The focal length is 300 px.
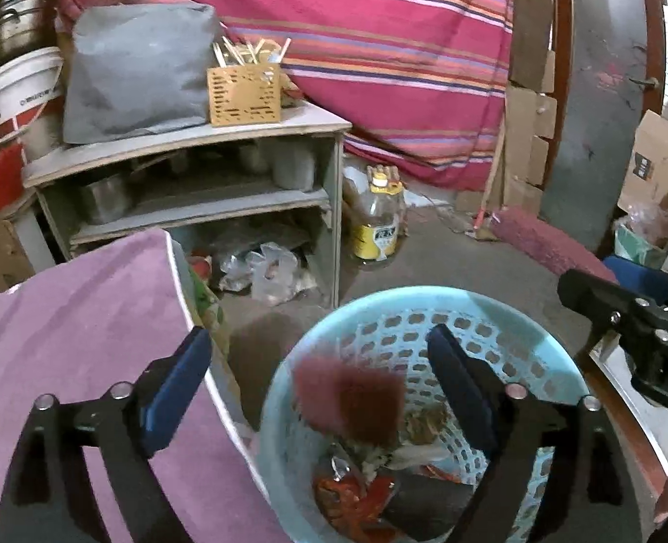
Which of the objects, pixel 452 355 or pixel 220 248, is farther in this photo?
pixel 220 248

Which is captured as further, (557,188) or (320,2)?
(557,188)

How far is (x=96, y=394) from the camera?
169 mm

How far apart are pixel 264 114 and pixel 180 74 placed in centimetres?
21.7

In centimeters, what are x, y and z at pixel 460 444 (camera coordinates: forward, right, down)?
(30.8, 15.9, 21.7)

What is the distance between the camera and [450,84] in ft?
3.130

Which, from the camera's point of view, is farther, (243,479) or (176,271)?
(176,271)

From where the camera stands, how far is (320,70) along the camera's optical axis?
31.05 inches

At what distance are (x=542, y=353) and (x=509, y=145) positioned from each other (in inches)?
54.15

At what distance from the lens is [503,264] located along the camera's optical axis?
1136mm

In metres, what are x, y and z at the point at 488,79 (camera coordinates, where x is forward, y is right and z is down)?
(0.985, 0.688, -0.811)

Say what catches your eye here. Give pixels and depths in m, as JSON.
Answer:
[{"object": "striped red curtain", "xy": [367, 36], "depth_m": 0.755}, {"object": "oil bottle", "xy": [379, 229], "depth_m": 0.981}, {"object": "purple cloth", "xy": [74, 320], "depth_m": 0.218}, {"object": "light blue perforated basket", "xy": [416, 310], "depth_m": 0.264}]

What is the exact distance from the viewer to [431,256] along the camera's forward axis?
3.817ft

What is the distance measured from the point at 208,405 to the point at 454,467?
0.997 feet

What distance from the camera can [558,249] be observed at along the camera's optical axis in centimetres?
12.8

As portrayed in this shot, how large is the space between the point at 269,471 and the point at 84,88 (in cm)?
87.5

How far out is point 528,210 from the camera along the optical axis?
1319 millimetres

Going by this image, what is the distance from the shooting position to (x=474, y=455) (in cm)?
28.3
